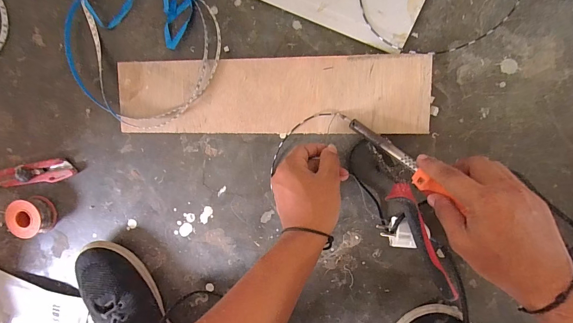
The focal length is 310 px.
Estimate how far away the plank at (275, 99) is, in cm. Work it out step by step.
Edges: (118, 94), (430, 94)
Physical span ≈ 40.1 cm
Span in the image = 430 - 118 = 312 px
Depth = focal length · physical span / span in the image = 310 · 40.1 / 312 = 39.8 cm
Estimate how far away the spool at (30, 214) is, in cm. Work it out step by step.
Edges: (4, 217), (57, 217)
Physical span ≈ 8.0 cm
Span in the image = 57 - 4 = 53 px
Depth = focal length · physical span / span in the image = 310 · 8.0 / 53 = 46.8 cm
